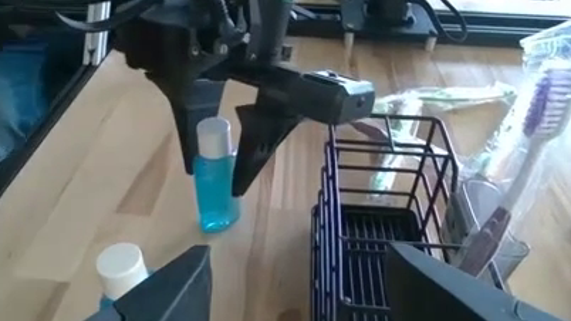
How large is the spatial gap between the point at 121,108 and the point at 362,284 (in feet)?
1.033

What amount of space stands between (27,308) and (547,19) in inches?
28.02

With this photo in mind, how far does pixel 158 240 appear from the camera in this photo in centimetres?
34.3

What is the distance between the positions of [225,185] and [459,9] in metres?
0.507

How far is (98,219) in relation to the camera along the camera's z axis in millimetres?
357

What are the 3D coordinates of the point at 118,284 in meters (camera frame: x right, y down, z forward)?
(-0.080, 0.060, 0.213)

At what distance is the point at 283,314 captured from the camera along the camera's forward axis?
0.299 meters

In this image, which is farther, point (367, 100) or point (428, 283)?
point (367, 100)

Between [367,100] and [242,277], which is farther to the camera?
[242,277]

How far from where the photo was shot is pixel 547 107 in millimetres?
164

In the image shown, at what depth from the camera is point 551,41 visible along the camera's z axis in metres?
0.170

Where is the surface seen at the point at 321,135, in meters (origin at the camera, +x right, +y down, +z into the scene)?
(0.035, -0.024, 0.457)

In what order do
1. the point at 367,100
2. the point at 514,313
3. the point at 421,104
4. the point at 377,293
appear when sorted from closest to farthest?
the point at 514,313, the point at 367,100, the point at 377,293, the point at 421,104

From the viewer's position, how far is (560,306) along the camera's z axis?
31.5 cm

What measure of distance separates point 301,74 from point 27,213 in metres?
0.253

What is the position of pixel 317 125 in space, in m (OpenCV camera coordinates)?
(0.032, -0.035, 0.469)

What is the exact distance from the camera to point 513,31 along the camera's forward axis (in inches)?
24.62

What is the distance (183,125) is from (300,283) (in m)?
0.137

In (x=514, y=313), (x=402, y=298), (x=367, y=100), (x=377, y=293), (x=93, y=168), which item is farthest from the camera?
(x=93, y=168)

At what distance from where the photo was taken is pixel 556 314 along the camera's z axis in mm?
310

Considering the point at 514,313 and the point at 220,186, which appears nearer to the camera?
the point at 514,313

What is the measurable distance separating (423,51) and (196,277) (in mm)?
583

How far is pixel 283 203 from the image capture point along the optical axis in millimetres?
381
